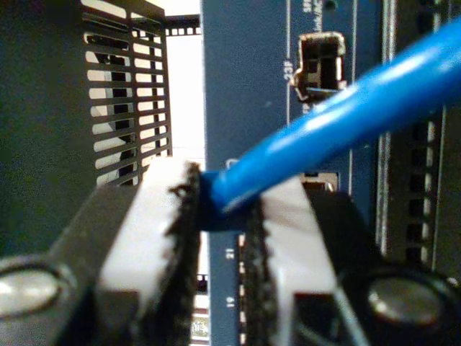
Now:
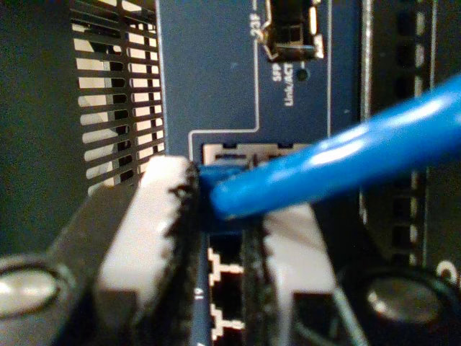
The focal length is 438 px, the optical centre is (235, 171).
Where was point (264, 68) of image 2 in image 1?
[295, 108]
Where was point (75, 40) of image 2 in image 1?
[88, 52]
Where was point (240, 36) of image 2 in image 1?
[275, 79]
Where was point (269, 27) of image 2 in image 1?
[300, 73]
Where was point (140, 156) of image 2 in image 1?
[144, 164]
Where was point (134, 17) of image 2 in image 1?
[141, 28]
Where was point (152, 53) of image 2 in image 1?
[157, 63]
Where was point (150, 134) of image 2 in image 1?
[153, 142]
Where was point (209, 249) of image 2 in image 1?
[240, 263]
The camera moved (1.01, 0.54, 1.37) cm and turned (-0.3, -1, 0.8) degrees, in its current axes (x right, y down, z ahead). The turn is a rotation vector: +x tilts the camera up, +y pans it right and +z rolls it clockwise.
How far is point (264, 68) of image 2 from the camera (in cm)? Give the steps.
Same point in image 1: (295, 108)
Lens distortion: small
Corrected for the turn = (295, 108) rotated by (0.3, 1, -0.8) degrees = (302, 105)
Disparity in x = 302 - 264 = 38 px
Pixels from centre = 302 - 235 = 67 px
Depth = (focal length * move right - pixels from centre * move ahead) / disparity = (438 * 1.01 - 67 * 1.37) / 38 = (442.38 - 91.79) / 38 = 350.59 / 38 = 9.2 cm
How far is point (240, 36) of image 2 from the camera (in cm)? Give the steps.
Same point in image 1: (275, 79)
Lens distortion: small
Corrected for the turn = (275, 79) rotated by (0.3, 1, -0.8) degrees = (281, 76)
Disparity in x = 281 - 240 = 41 px
Pixels from centre = 281 - 235 = 46 px
Depth = (focal length * move right - pixels from centre * move ahead) / disparity = (438 * 1.01 - 46 * 1.37) / 41 = (442.38 - 63.02) / 41 = 379.36 / 41 = 9.3 cm
